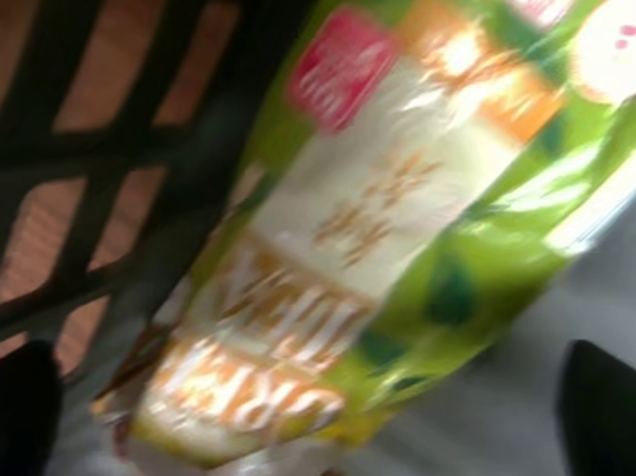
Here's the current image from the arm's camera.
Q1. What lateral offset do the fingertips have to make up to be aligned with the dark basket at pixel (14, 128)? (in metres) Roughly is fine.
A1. Maybe 0.04 m left.

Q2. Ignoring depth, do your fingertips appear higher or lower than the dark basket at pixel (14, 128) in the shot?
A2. In the shot, the fingertips appear lower than the dark basket at pixel (14, 128).

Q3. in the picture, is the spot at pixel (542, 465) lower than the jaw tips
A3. Yes.

